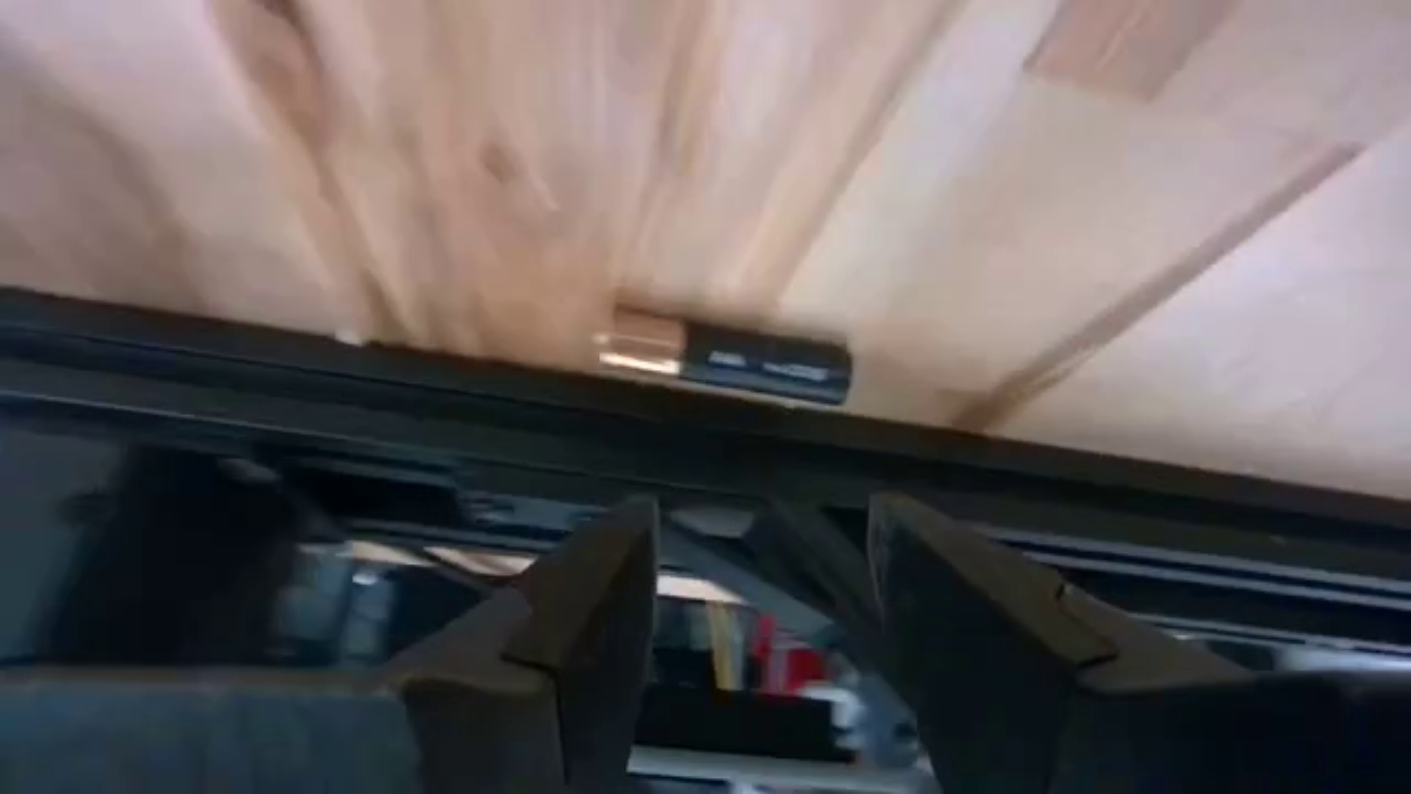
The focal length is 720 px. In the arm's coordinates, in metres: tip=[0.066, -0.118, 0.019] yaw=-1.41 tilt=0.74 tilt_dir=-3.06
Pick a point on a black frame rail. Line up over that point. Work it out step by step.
Black frame rail: at (267, 362)
Spot straight below the gripper: (783, 318)
Gap right in the picture: about -0.099 m
Gap up in the picture: about -0.013 m
Picture right, in the arm's axes = (cos(yaw), sin(yaw)) = (cos(-1.41), sin(-1.41)) = (0.160, -0.987)
Picture up, in the arm's axes = (-sin(yaw), cos(yaw)) = (0.987, 0.160)
Move = gap right * picture right + gap up * picture up = -0.099 * (0.160, -0.987) + (-0.013) * (0.987, 0.160) = (-0.029, 0.096) m
Goal = tip + move = (0.066, -0.118) + (-0.029, 0.096) = (0.037, -0.022) m
Length of the move = sqrt((-0.029)^2 + 0.096^2) = 0.100 m
Already lined up (within 0.02 m)? 0.100 >= 0.02, so no
